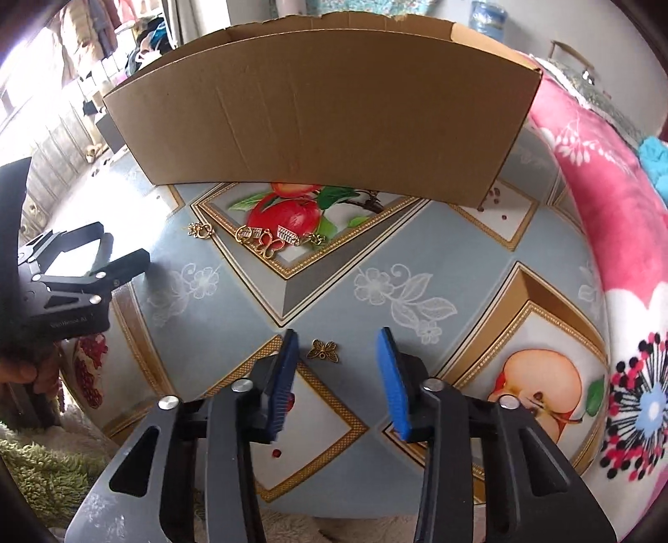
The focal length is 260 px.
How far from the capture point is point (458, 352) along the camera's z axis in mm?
134

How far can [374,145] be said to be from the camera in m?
0.148

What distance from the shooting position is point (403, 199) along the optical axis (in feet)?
0.606

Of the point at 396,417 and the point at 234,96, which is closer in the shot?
the point at 396,417

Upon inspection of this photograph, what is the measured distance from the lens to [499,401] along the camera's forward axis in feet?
0.219

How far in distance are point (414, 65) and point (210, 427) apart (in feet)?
0.553

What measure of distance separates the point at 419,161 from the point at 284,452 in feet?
0.638

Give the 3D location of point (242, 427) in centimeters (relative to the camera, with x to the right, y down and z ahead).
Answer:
(-2.9, 4.4, 6.1)

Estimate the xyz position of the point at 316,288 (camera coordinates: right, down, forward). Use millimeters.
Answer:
(-15, 8, 156)

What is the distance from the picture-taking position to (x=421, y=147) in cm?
14.2

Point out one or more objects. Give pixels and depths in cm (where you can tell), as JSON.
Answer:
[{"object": "bronze butterfly charm", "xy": [322, 350], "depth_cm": 13.9}, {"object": "pink blanket", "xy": [606, 201]}, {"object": "open cardboard box", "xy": [326, 117], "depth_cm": 13.3}]

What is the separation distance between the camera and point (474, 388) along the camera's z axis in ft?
0.406

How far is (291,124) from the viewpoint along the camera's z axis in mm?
141

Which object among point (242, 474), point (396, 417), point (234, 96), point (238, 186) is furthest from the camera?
point (238, 186)

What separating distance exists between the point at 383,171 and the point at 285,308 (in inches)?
4.45

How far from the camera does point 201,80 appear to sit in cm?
10.7

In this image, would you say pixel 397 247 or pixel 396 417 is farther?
pixel 397 247

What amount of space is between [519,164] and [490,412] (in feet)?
0.826
